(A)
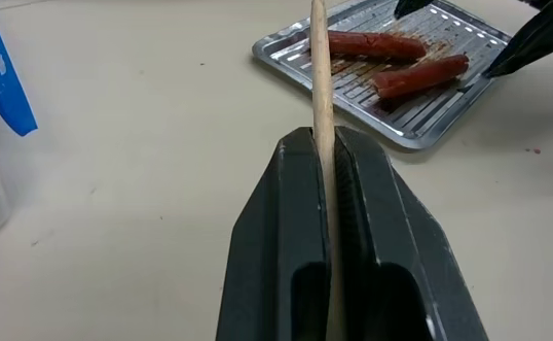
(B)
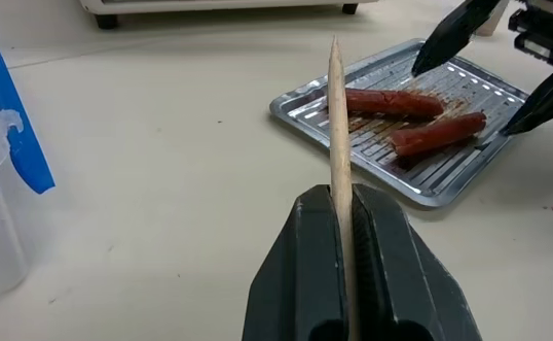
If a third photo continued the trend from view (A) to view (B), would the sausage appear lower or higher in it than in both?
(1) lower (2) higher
1
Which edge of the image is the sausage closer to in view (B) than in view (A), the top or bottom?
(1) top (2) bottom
2
